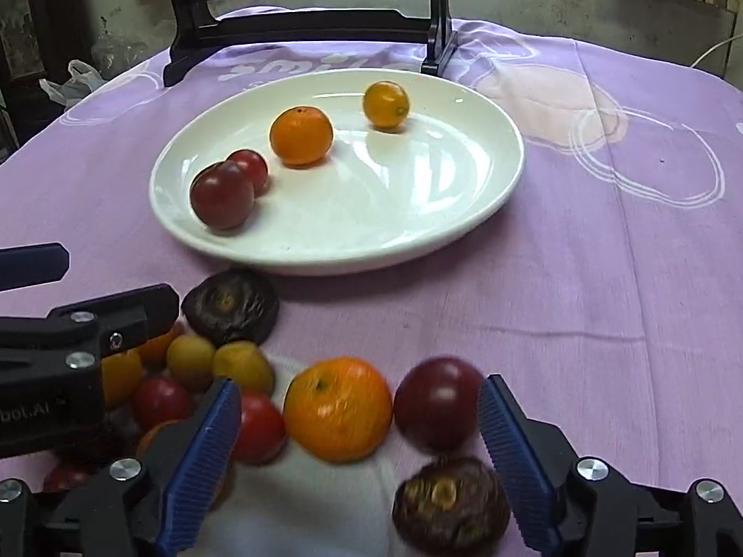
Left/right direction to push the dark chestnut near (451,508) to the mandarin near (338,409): left.
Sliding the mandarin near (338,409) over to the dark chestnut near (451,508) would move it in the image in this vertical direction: down.
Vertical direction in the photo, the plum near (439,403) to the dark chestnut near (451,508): down.
